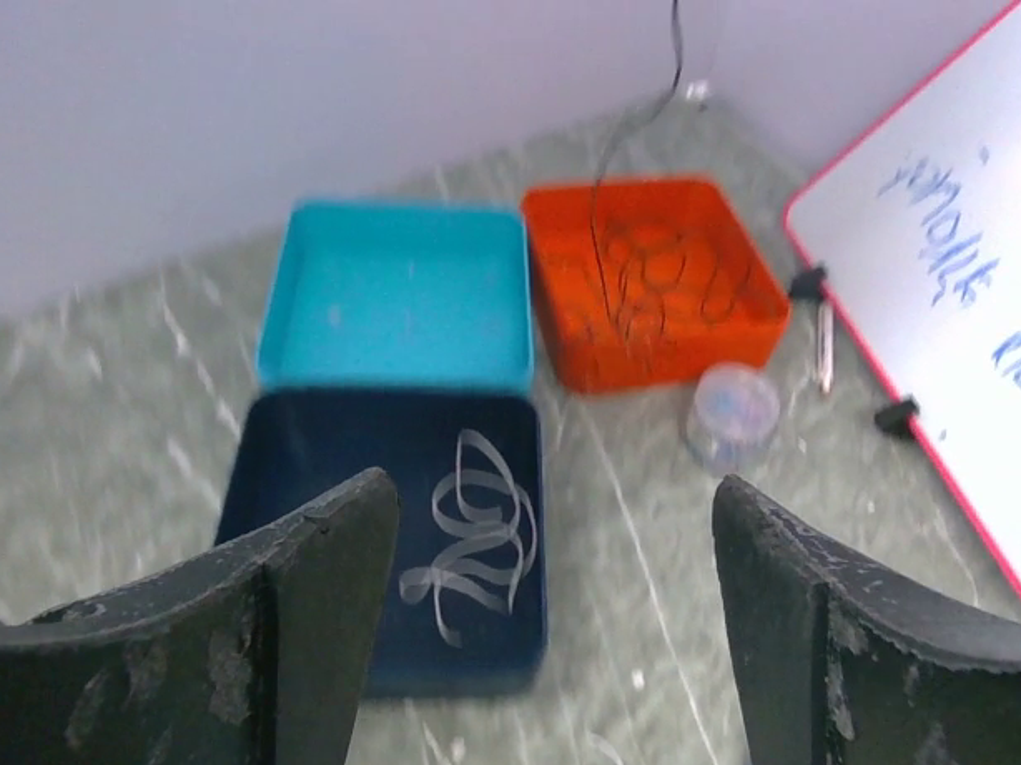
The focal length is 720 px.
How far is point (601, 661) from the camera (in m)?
0.44
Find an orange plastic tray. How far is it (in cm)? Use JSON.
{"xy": [659, 295], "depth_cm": 62.5}
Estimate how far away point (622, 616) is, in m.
0.46
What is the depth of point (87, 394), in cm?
49.9
